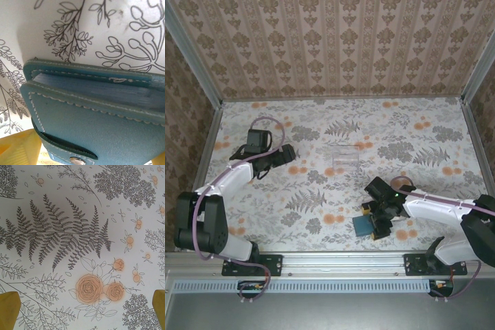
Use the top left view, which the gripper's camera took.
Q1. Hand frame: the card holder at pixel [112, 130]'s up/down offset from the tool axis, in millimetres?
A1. 30 millimetres up

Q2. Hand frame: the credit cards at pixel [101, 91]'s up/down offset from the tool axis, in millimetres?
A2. 45 millimetres up

